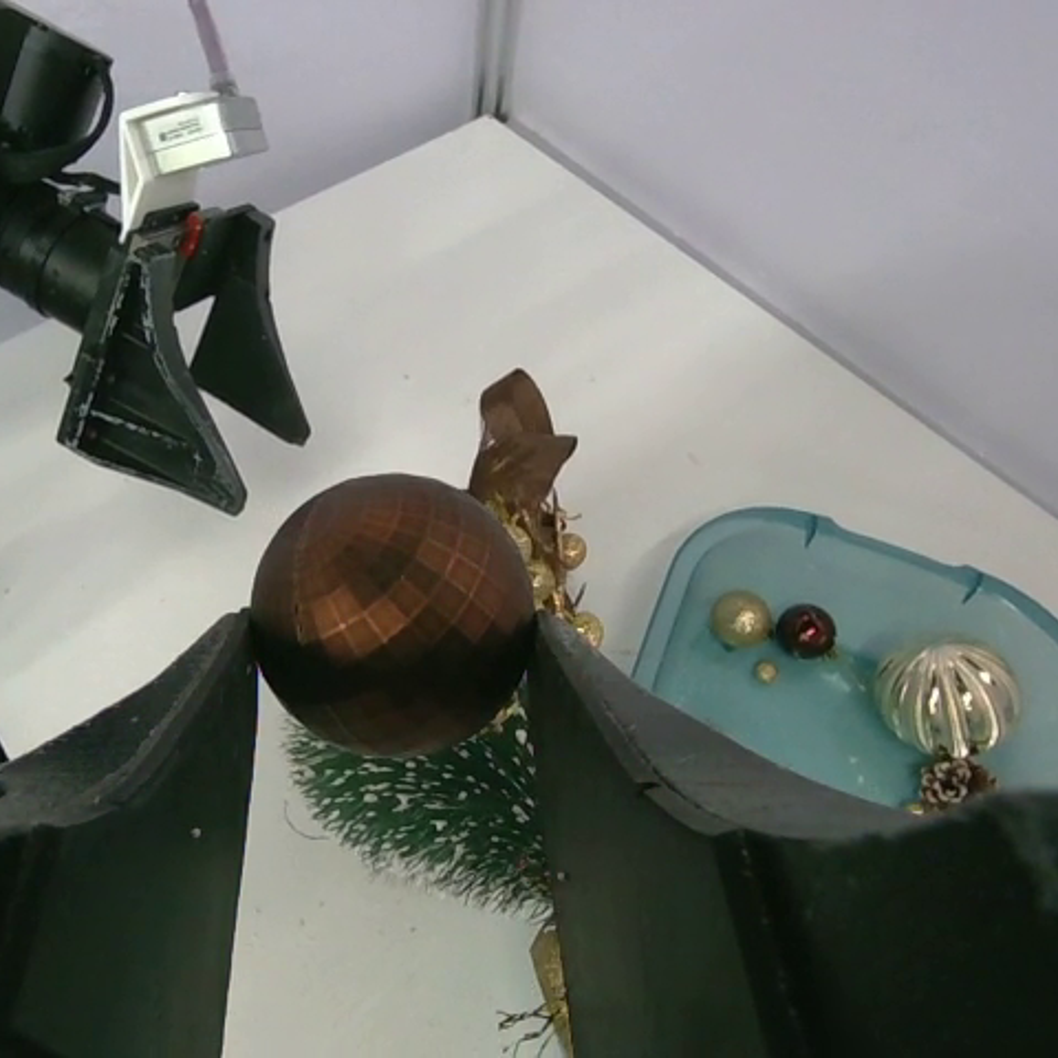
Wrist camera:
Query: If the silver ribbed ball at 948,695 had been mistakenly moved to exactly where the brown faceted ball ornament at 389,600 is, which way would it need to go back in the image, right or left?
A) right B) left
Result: A
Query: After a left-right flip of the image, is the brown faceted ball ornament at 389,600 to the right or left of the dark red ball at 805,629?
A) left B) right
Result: B
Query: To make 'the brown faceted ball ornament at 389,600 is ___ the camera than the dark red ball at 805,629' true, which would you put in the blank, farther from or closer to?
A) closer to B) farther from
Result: A
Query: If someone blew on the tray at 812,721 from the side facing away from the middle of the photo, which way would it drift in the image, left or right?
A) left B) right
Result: A
